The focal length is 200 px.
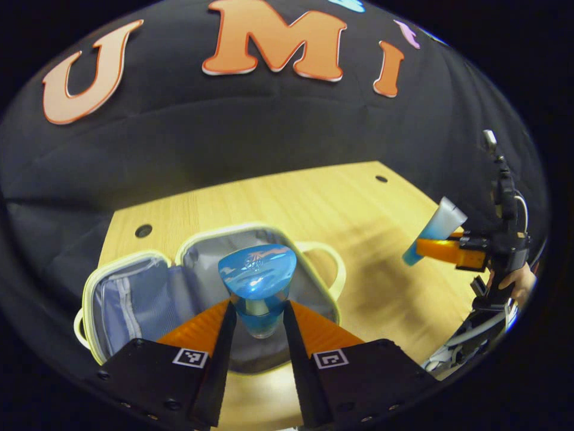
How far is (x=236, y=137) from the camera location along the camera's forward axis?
454 mm

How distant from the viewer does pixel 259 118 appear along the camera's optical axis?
0.438 metres

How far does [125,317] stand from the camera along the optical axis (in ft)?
0.638

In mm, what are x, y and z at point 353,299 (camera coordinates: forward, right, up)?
(295, 123, -166)

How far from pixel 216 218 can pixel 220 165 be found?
17.4 centimetres

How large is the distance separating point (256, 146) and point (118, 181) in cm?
41.5

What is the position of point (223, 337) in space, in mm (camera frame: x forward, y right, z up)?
(82, -32, -77)

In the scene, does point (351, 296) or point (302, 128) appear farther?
point (302, 128)

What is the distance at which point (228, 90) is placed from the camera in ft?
1.101

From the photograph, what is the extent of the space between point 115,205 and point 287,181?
0.569 metres

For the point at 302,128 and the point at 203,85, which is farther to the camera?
the point at 302,128

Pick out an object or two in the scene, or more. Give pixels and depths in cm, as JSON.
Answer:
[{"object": "suitcase", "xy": [213, 287], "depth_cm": 31.0}, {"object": "bottle", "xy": [257, 281], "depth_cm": 8.8}]

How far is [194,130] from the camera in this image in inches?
15.10

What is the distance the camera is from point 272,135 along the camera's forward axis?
497mm

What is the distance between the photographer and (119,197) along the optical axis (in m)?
0.407

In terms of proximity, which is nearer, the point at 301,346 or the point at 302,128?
the point at 301,346

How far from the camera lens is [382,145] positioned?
0.649m

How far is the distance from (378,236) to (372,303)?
18.8cm
